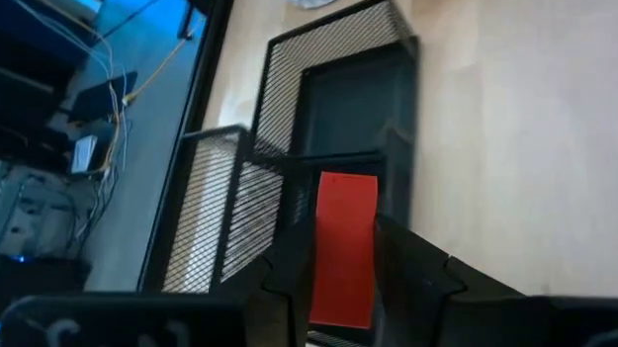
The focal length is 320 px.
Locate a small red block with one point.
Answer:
(343,245)

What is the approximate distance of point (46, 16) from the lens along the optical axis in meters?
3.19

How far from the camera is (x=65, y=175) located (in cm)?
263.0

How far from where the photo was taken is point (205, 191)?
326 millimetres

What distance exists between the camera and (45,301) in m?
0.04

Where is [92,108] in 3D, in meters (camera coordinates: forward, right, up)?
(3.019, -2.035, 0.613)

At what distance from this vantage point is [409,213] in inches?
7.68

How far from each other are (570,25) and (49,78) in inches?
176.52

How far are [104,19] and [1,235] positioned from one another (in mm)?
2606

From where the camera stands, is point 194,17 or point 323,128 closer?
point 323,128

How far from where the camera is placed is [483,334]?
0.157 ft

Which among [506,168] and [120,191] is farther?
[120,191]

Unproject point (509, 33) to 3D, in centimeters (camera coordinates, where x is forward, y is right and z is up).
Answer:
(19.2, 12.2, 8.6)

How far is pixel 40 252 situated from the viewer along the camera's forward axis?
238.5 centimetres

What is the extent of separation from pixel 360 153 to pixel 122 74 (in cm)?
330.6

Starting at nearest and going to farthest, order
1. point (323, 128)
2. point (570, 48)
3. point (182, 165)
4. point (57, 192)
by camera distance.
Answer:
point (570, 48) → point (323, 128) → point (182, 165) → point (57, 192)

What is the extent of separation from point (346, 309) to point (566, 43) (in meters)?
0.19

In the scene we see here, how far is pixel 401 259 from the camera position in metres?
0.08

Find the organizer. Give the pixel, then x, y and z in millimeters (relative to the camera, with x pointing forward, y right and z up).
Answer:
(335,88), at (259, 22, 69)
